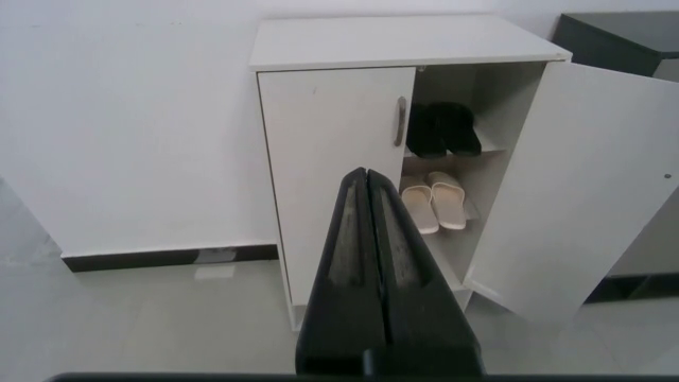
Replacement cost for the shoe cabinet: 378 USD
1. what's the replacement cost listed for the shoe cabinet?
The listed replacement cost is 378 USD.
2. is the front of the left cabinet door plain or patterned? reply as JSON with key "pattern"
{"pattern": "plain"}
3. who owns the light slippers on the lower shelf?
Can't tell who owns them from the photo.
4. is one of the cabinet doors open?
Yes, the right one.
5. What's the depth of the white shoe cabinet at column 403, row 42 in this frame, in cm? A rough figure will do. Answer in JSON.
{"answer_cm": 61}
